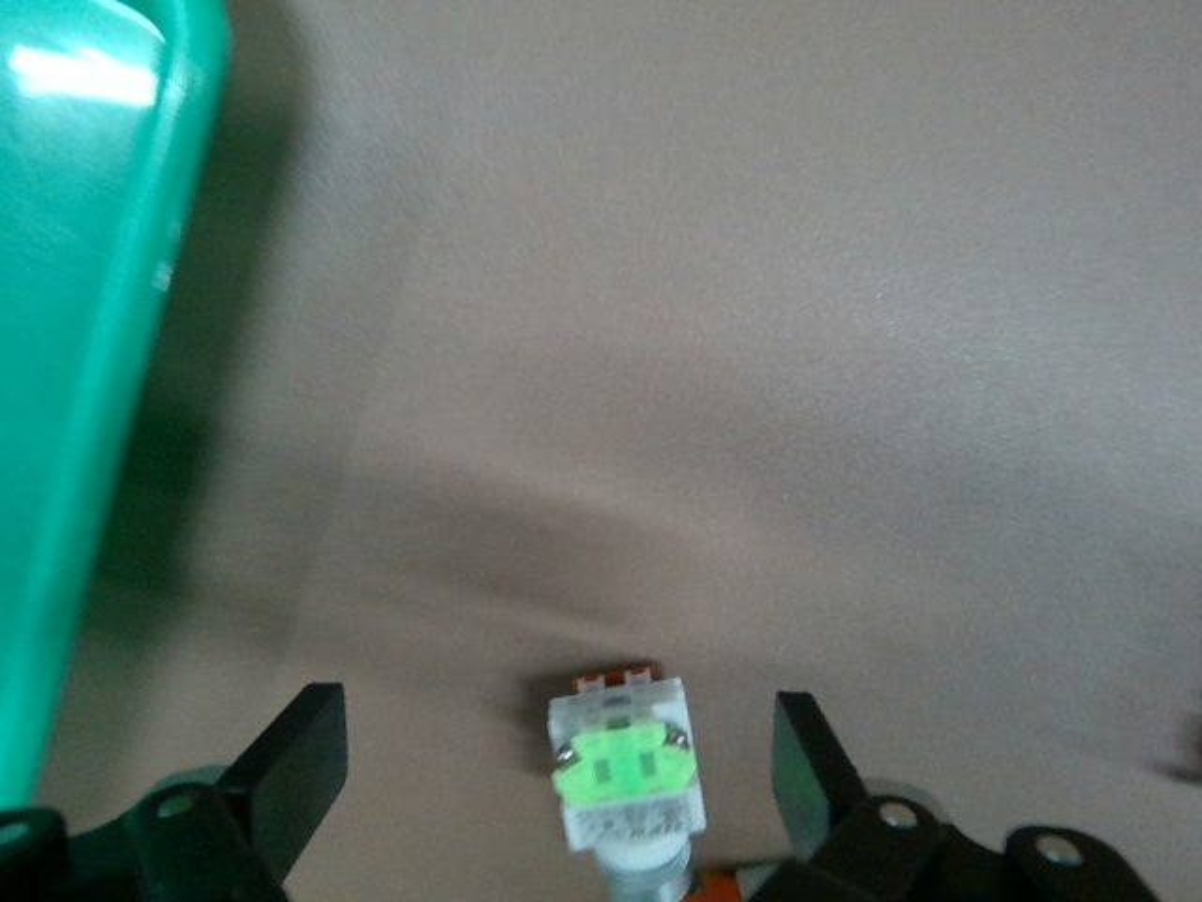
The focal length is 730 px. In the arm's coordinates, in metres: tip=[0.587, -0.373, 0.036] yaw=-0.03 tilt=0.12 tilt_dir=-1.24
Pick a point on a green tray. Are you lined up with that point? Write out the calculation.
Green tray: at (109, 85)
Going straight down, the gripper lands at: (564, 646)
Gap right in the picture ≈ -0.099 m
Gap up in the picture ≈ 0.147 m
Picture right, in the arm's axes = (cos(yaw), sin(yaw)) = (cos(-0.03), sin(-0.03)) = (1.000, -0.030)
Picture up, in the arm's axes = (-sin(yaw), cos(yaw)) = (0.030, 1.000)
Move = gap right · picture right + gap up · picture up = -0.099 · (1.000, -0.030) + 0.147 · (0.030, 1.000) = (-0.095, 0.150) m
Target = tip + move = (0.587, -0.373) + (-0.095, 0.150) = (0.492, -0.223) m
Length of the move = √((-0.095)² + 0.150²) = 0.178 m
Lined up (within 0.02 m)? 0.178 ≥ 0.02, so no
